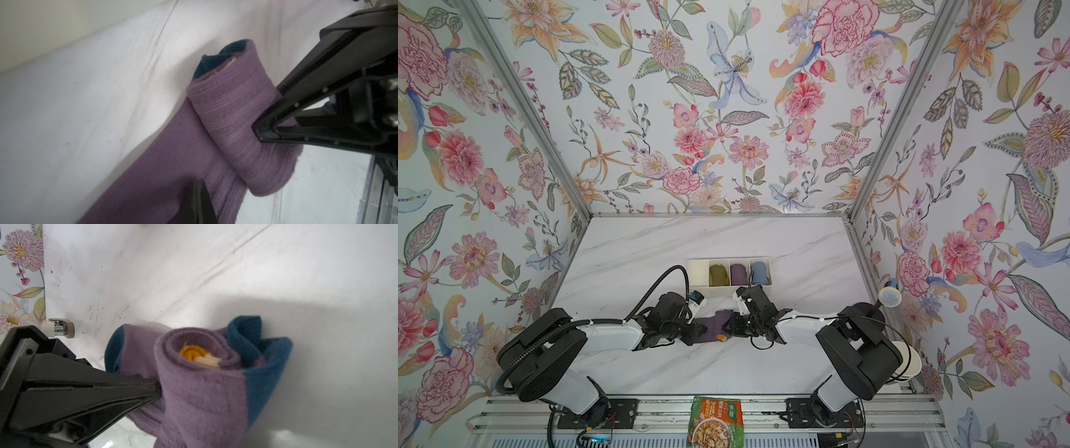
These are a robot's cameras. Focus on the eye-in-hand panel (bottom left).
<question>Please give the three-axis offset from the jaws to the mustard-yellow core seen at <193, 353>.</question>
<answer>You'd move 0 centimeters left, 5 centimeters up and 1 centimeter forward.</answer>
